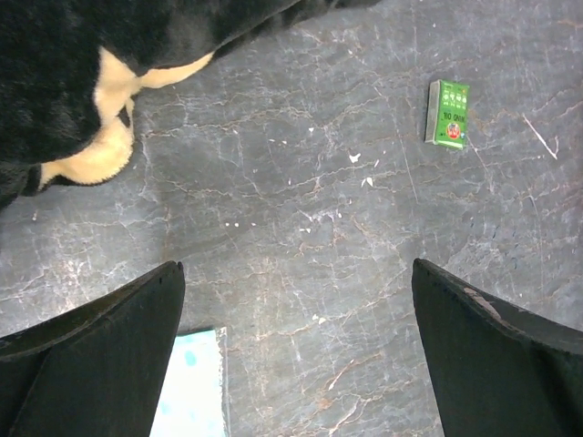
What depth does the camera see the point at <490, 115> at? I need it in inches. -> 16
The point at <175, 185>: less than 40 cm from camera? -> Yes
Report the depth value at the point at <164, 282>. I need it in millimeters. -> 127
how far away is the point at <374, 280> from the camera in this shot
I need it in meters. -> 0.35
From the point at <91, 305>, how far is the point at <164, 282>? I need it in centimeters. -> 3
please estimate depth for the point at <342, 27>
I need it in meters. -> 0.34
